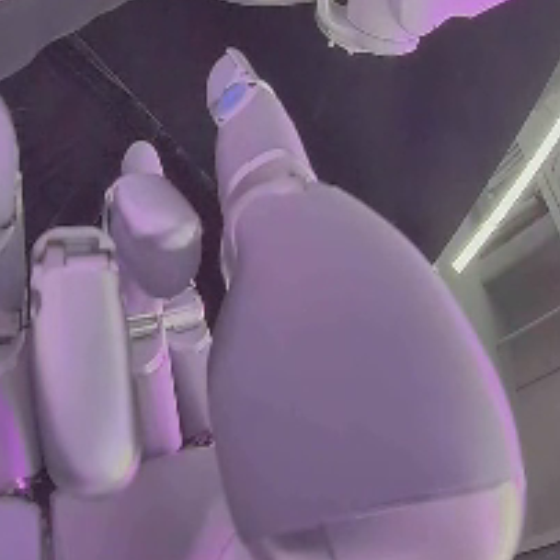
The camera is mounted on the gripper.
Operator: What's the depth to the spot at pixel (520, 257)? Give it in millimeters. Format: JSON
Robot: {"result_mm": 2568}
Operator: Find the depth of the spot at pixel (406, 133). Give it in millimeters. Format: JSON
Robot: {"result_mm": 1113}
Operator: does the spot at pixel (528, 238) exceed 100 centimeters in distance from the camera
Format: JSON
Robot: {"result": true}
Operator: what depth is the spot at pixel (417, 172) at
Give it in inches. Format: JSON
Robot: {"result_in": 46.5}
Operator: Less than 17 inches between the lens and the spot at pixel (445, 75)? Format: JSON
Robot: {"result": false}
